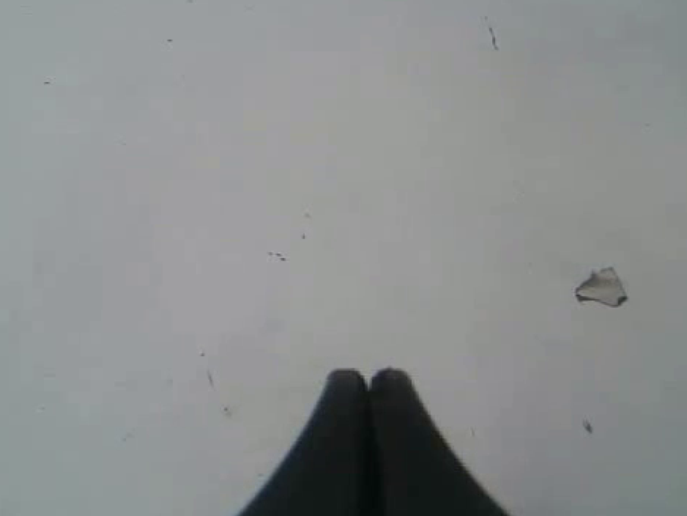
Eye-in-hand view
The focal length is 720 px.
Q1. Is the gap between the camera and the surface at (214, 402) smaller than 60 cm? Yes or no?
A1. yes

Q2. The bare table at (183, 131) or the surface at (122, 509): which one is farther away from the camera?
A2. the bare table at (183, 131)

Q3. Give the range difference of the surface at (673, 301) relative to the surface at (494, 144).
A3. approximately -8.2 cm

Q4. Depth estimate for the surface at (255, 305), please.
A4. approximately 30.9 cm

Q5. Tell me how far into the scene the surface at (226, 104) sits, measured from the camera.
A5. approximately 42.1 cm

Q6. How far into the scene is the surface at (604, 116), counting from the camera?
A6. approximately 39.9 cm

